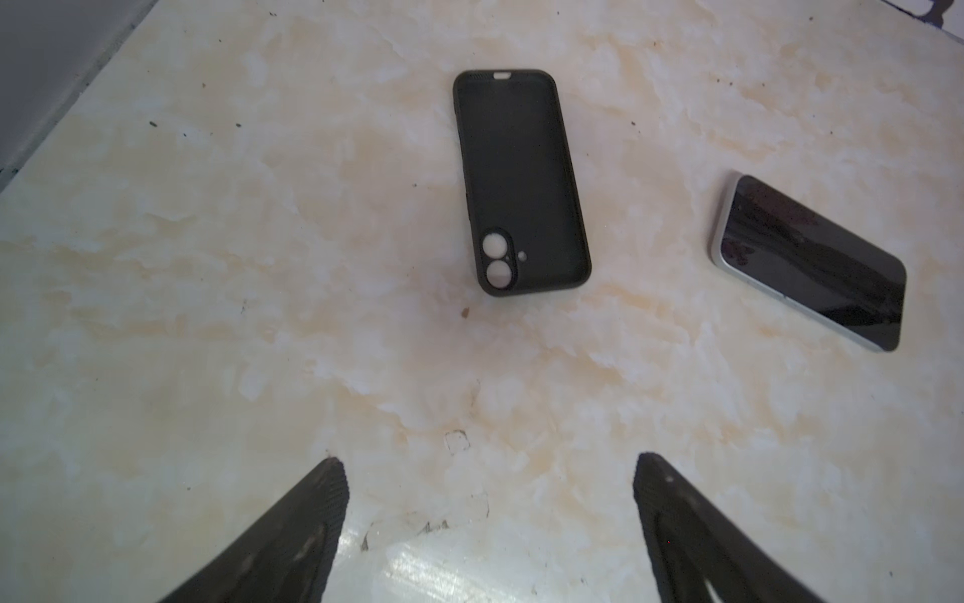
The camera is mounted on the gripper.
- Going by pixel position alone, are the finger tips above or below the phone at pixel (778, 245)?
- Below.
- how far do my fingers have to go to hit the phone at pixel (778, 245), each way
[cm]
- Right: 20.7 centimetres, up: 0.6 centimetres, forward: 16.0 centimetres.
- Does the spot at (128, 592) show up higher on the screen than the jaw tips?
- No.
